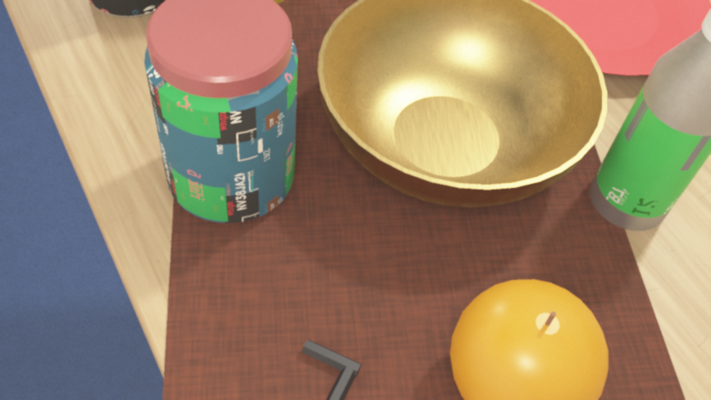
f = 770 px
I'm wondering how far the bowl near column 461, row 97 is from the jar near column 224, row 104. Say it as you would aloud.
Nine inches.
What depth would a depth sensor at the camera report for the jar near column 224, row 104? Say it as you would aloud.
Fifteen inches.
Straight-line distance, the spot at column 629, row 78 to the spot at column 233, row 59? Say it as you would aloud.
Thirteen inches.
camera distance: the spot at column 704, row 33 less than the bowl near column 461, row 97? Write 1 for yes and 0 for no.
1
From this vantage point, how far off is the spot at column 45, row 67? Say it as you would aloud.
Twenty-two inches.
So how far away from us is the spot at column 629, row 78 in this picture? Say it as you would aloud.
Twenty-three inches.
